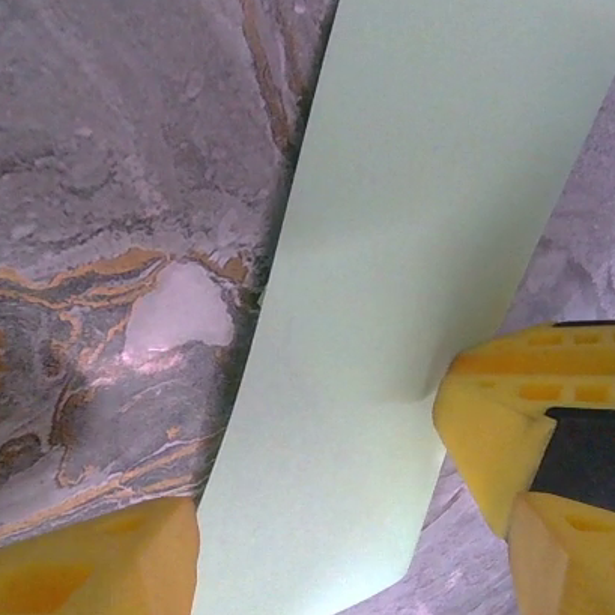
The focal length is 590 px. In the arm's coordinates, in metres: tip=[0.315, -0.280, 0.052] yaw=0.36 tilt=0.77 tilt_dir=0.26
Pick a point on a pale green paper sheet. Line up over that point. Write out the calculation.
Pale green paper sheet: pixel (474, 56)
Spot straight below the gripper: (220, 416)
Gap right in the image ~ 0.070 m
Gap up in the image ~ 0.060 m
Image right, in the arm's axes = (cos(yaw), sin(yaw)) = (cos(0.36), sin(0.36)) = (0.936, 0.352)
Image up, in the arm's axes = (-sin(yaw), cos(yaw)) = (-0.352, 0.936)
Move = gap right * image right + gap up * image up = 0.070 * (0.936, 0.352) + 0.060 * (-0.352, 0.936) = (0.044, 0.081) m
Target = tip + move = (0.315, -0.280) + (0.044, 0.081) = (0.359, -0.199) m
Distance to move = sqrt(0.044**2 + 0.081**2) = 0.092 m
Lined up before moving (within 0.02 m)? 0.092 >= 0.02, so no
